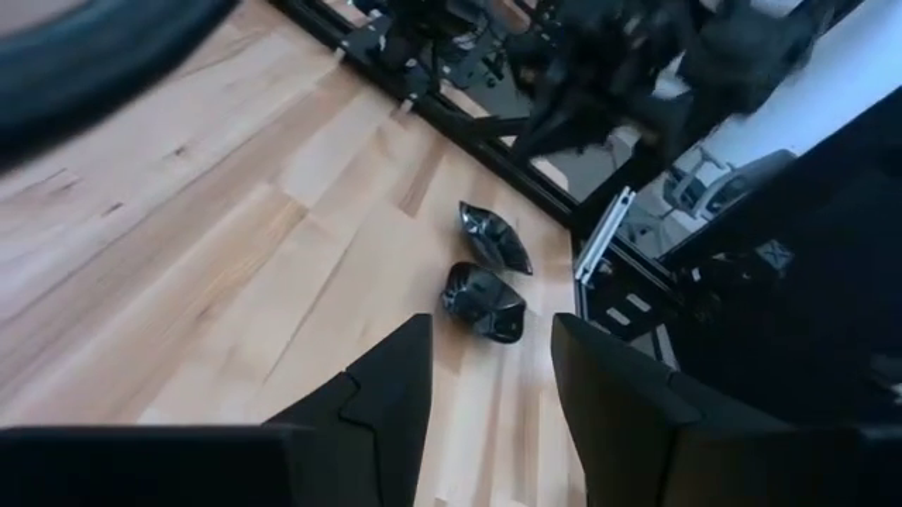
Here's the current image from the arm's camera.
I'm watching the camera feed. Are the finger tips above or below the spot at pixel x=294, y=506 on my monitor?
Above.

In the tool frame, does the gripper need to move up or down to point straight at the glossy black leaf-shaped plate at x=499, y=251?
Down.

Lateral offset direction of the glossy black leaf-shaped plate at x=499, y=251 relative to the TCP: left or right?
Right.

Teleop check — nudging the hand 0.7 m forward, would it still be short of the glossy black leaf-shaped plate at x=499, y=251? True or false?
False.

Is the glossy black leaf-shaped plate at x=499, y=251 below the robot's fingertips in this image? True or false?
False.

